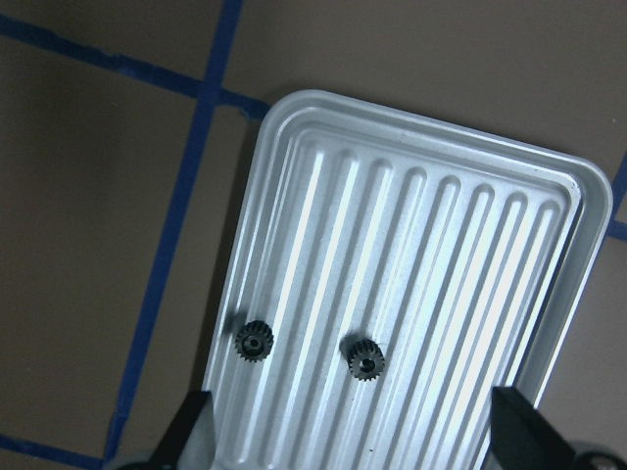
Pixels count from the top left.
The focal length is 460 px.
### What depth would a depth sensor at the camera report for the surface at (265, 194)?
25.3 centimeters

### Range to the surface at (590, 78)?
24.8 centimeters

### the depth at the surface at (65, 365)?
27.3 centimeters

### Compute the depth difference, the surface at (262, 437) minus the surface at (427, 71).
4.0 centimeters

